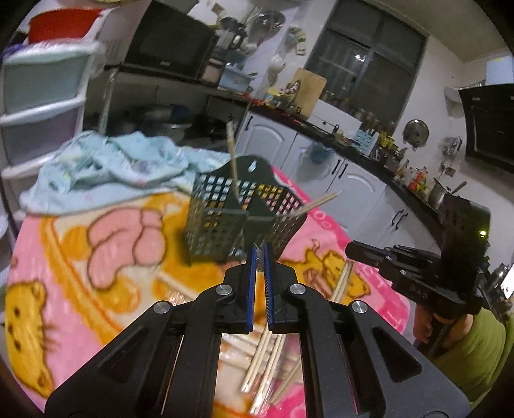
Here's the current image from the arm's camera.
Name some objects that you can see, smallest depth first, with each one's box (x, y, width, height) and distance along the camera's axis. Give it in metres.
dark green plastic basket: [185, 156, 122, 107]; 0.260 m
wooden chopsticks: [226, 119, 13, 83]; 0.271 m
wooden chopsticks: [284, 193, 55, 24]; 0.306 m
metal pot: [141, 122, 51, 22]; 0.855 m
white kitchen cabinet: [322, 160, 64, 78]; 1.401 m
white kitchen cabinet: [280, 134, 64, 65]; 1.494 m
white kitchen cabinet: [236, 113, 61, 54]; 1.502 m
wooden cutting board: [291, 68, 36, 50]; 1.658 m

